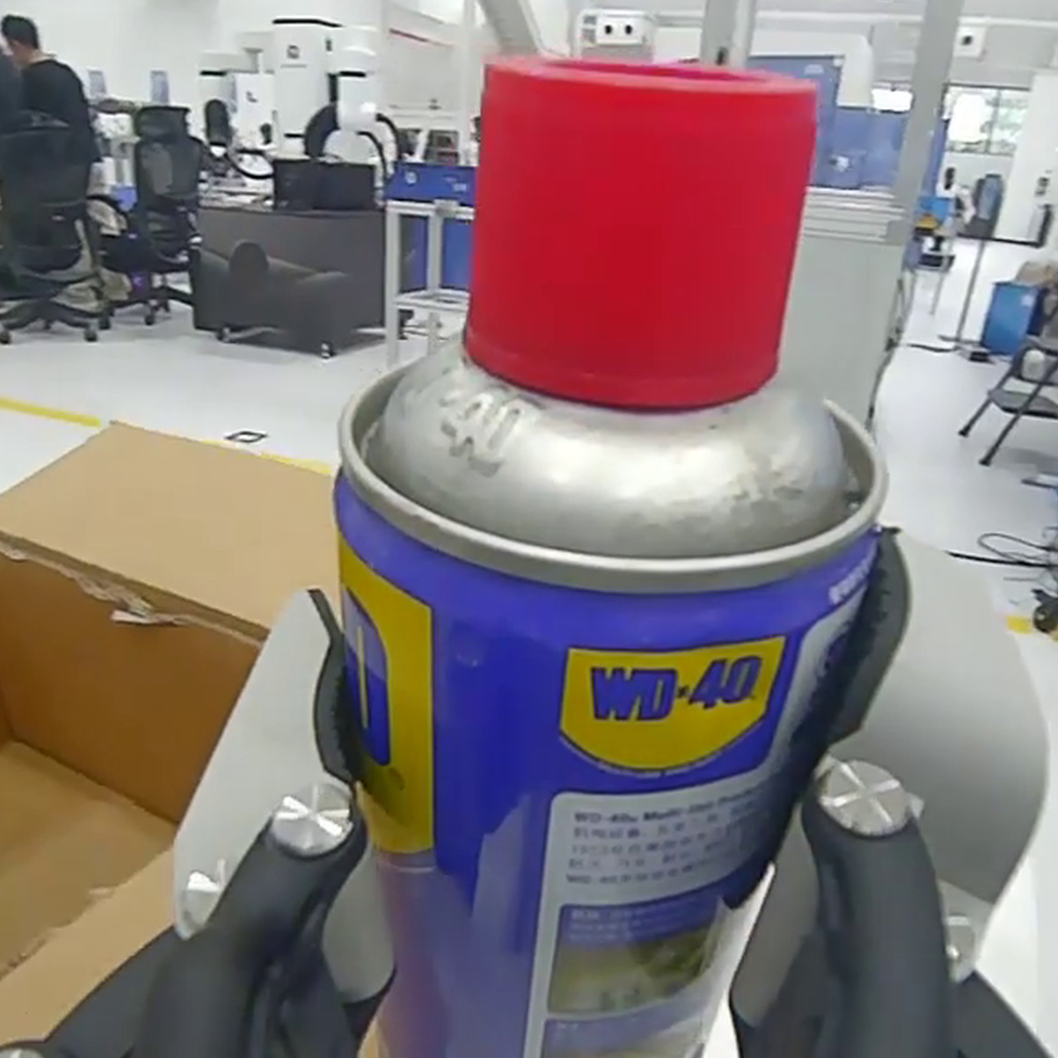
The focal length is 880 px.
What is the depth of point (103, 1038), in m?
0.077
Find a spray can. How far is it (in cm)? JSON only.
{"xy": [603, 543], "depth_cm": 8.2}
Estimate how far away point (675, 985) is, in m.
0.111
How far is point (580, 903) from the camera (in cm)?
9.9
